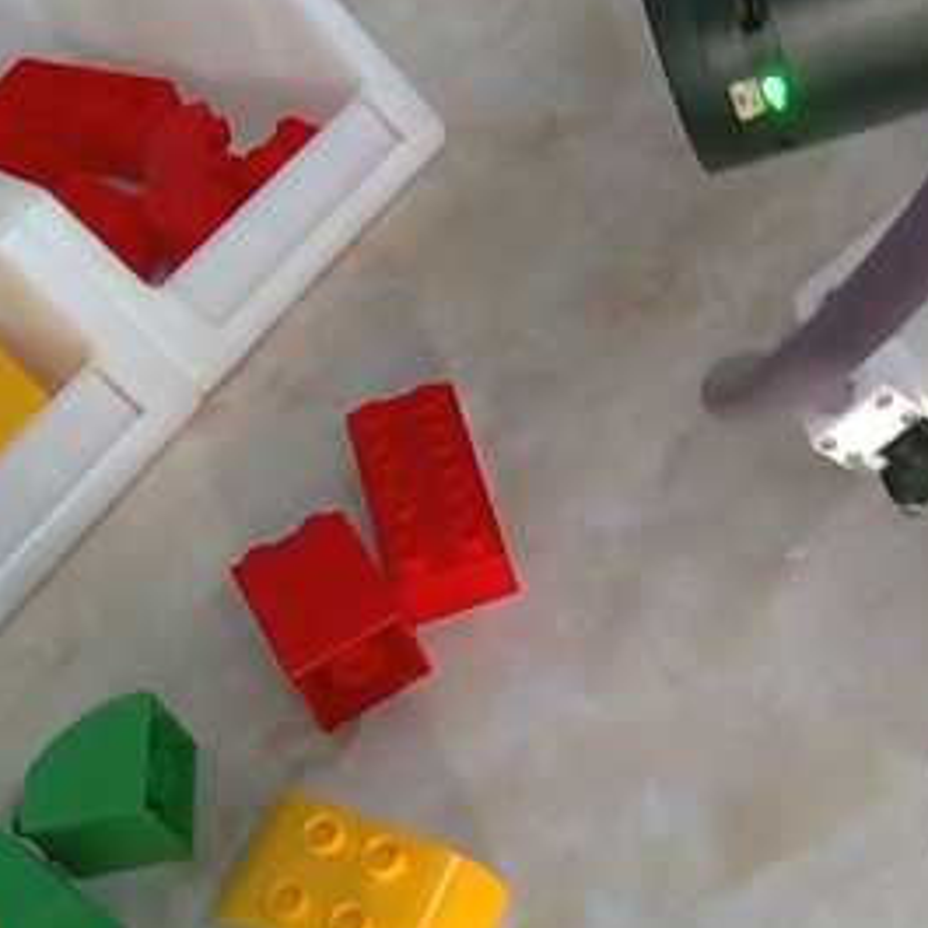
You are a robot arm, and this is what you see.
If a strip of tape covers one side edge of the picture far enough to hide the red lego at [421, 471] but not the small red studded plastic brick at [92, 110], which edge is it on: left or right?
right

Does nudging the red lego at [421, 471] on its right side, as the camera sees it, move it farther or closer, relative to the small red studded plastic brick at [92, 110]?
closer

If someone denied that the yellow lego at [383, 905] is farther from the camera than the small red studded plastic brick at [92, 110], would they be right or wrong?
right

